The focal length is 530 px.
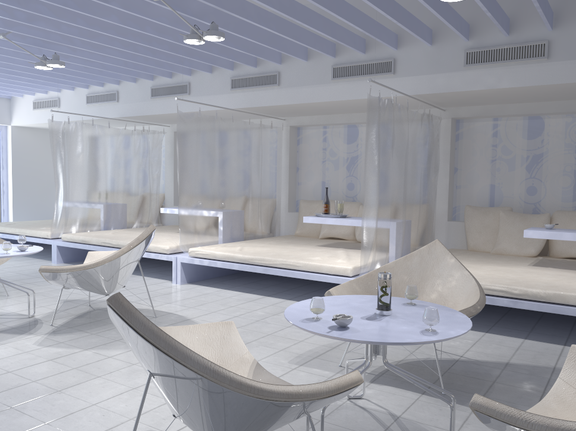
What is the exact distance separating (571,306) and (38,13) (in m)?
4.65

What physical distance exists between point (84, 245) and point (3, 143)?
3.96m

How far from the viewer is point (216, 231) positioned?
6160mm

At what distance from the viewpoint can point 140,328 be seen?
5.33ft

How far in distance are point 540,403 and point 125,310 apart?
155 cm

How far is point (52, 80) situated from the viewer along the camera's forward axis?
7460 mm

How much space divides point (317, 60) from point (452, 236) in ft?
8.21

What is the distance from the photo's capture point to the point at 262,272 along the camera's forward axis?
503cm

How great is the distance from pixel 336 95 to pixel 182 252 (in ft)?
8.02

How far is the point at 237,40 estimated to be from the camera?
17.6ft

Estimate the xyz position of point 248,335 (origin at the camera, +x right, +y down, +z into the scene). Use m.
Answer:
(-0.29, 0.87, 3.84)

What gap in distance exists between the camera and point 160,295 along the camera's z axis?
5116mm

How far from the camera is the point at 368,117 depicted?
4.38 m

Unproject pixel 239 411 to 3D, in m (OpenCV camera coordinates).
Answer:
(-0.15, 0.60, 1.62)

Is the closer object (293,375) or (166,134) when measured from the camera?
(293,375)

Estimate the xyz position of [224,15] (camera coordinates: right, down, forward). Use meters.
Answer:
(-0.56, -1.76, 4.65)

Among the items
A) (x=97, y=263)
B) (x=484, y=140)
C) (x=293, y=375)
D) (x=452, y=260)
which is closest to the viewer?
(x=293, y=375)

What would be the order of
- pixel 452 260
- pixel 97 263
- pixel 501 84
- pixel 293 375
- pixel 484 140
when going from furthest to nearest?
pixel 484 140 > pixel 501 84 > pixel 97 263 > pixel 452 260 > pixel 293 375

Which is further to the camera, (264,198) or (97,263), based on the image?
(264,198)

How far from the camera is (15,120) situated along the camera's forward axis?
907 cm

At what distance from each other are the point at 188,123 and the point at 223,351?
3.79 meters

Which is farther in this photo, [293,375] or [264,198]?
[264,198]

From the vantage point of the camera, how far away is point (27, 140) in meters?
9.41
